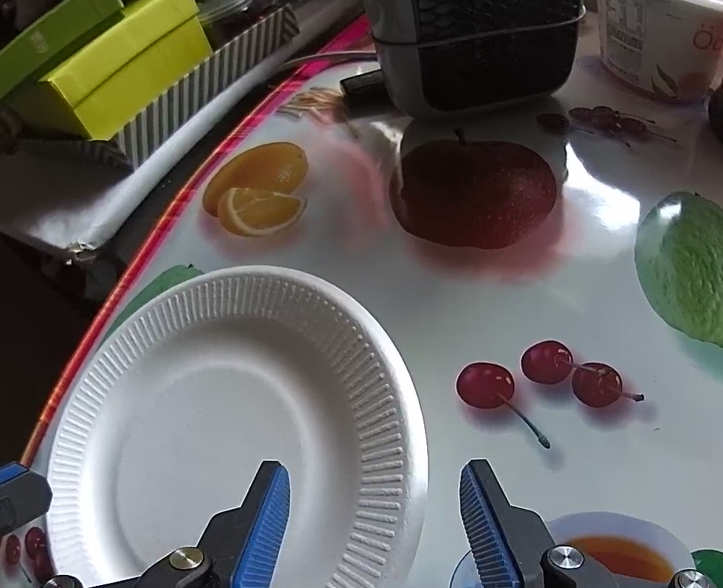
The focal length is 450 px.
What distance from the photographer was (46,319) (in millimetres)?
865

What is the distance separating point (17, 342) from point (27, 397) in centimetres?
15.0

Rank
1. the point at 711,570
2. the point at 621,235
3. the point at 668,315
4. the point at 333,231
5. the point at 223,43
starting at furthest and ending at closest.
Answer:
the point at 223,43
the point at 333,231
the point at 621,235
the point at 668,315
the point at 711,570

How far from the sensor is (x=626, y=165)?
20.2 cm

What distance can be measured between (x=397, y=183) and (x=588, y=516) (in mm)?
174

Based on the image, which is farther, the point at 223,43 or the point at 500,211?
the point at 223,43

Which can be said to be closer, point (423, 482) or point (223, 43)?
point (423, 482)

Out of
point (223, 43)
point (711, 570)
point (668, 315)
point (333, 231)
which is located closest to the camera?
point (711, 570)

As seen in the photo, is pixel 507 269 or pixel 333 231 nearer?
pixel 507 269

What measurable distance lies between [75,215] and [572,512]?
1.266 ft

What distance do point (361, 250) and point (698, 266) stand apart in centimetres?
15.8

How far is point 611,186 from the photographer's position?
0.195 m

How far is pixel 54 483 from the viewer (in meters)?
0.156

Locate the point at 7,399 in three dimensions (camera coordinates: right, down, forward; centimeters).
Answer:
(-85.7, 21.6, 80.2)

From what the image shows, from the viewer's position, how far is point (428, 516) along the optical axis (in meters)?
0.133

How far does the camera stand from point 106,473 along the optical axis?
0.534 feet

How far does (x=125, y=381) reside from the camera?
0.183m

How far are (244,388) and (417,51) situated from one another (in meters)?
0.173

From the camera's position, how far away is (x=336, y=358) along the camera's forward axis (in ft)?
0.510

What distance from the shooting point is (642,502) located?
4.58 inches

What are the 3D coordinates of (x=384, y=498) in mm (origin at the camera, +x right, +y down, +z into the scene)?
(7, 60, 122)

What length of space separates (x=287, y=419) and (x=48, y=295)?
99.2 centimetres

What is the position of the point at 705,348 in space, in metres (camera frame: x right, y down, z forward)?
(0.139, 0.016, 0.140)
